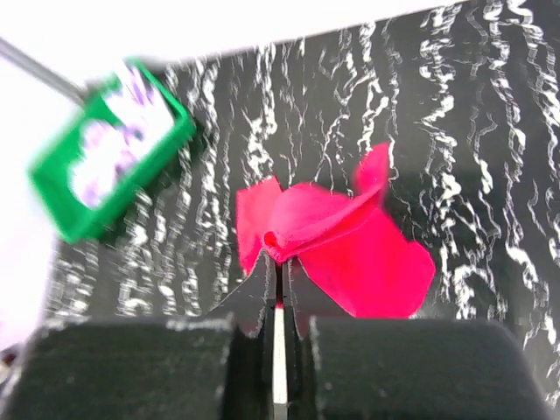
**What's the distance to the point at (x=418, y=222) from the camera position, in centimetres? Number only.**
55.5

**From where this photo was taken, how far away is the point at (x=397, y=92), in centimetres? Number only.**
62.1

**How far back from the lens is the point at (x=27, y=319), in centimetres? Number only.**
75.4

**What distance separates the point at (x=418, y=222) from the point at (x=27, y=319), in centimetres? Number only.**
84.4

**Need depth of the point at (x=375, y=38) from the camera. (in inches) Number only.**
26.1

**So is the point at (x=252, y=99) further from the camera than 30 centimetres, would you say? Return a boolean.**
true

